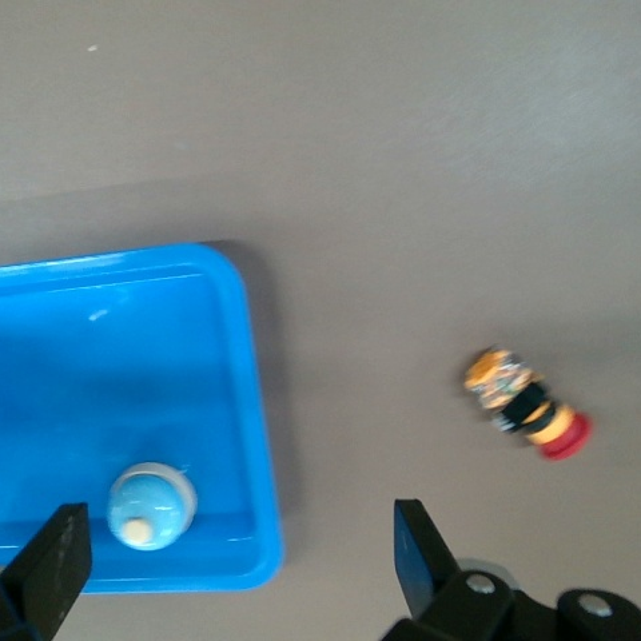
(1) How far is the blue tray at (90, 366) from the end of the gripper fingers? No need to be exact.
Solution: 255mm in a straight line.
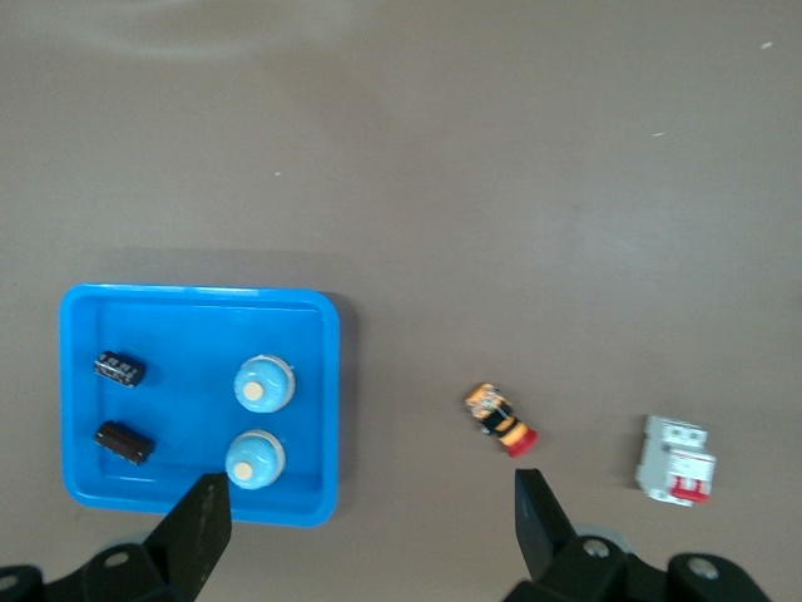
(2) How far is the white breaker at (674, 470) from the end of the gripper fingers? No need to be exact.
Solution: 398mm in a straight line.
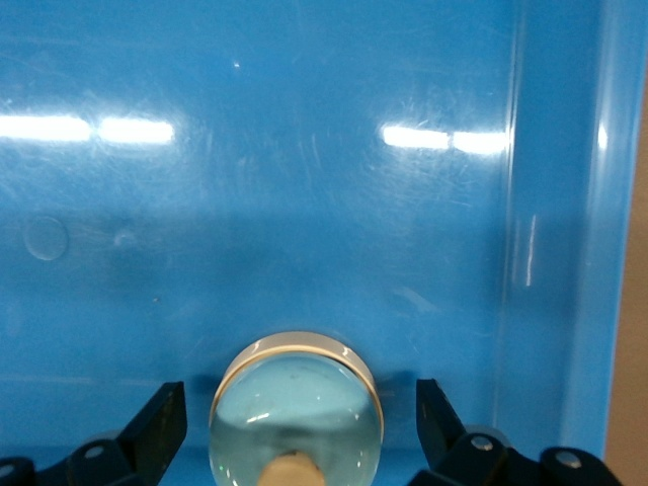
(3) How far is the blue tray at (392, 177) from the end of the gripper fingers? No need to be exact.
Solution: 93mm in a straight line.
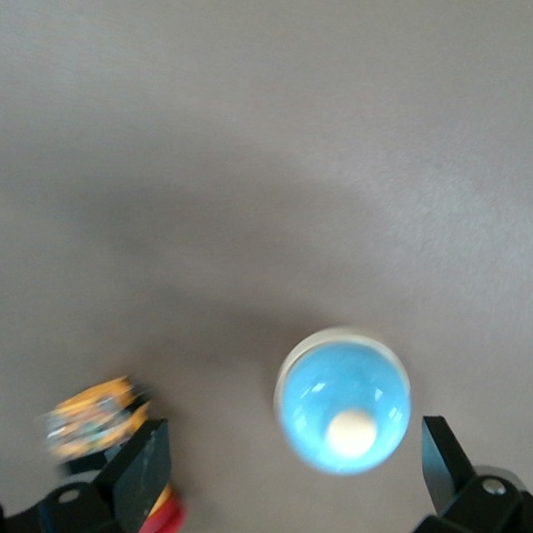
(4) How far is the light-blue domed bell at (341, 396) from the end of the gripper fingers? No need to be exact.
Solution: 25mm in a straight line.
